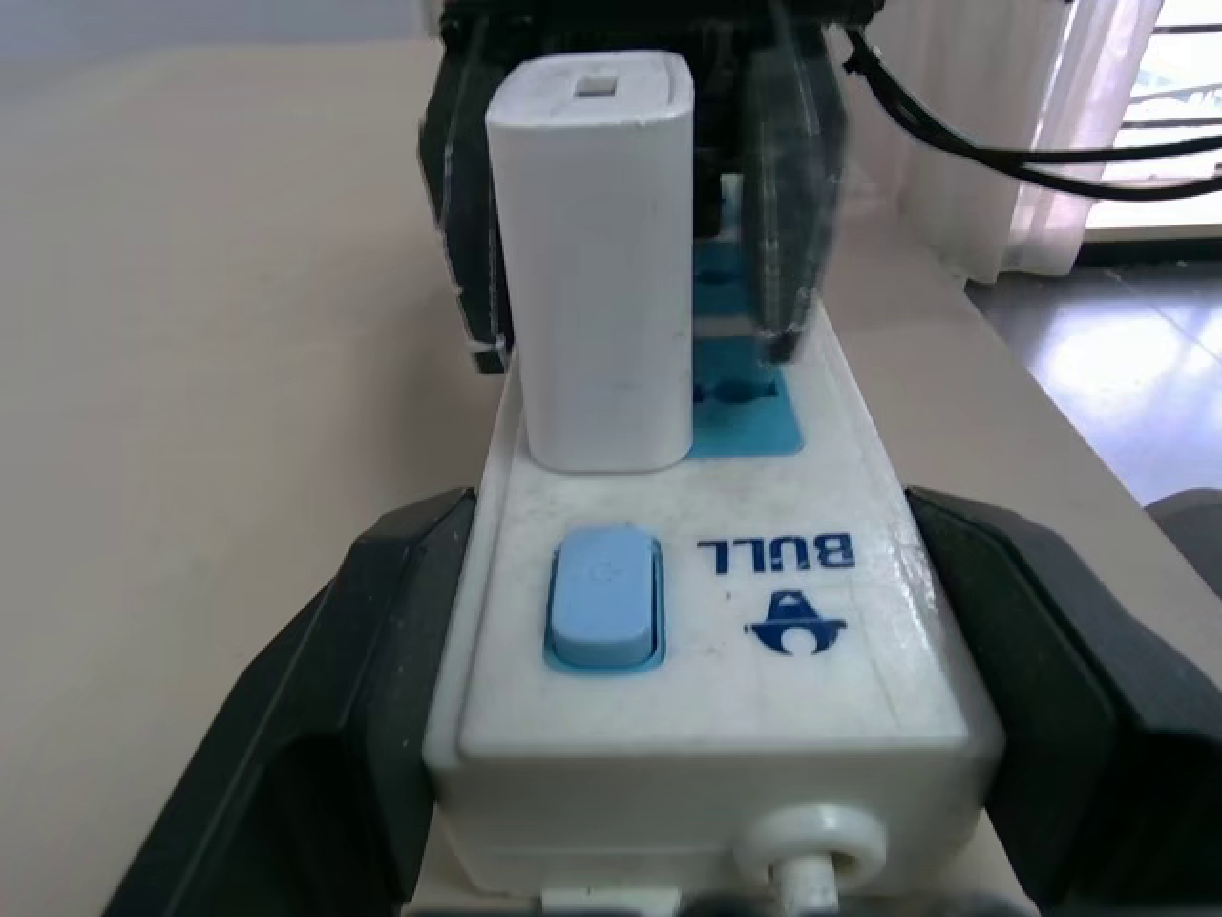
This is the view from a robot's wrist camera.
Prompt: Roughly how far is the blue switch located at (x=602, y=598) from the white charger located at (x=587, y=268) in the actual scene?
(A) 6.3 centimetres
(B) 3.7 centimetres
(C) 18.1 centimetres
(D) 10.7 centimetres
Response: B

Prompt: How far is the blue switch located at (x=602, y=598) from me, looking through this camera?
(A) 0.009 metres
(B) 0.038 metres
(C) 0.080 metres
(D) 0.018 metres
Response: C

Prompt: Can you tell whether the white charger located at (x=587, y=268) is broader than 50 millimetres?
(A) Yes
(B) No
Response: B

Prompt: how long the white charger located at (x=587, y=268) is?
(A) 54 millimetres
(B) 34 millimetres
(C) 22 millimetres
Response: A

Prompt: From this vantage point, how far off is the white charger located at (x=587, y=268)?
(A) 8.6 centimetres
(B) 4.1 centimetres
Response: A

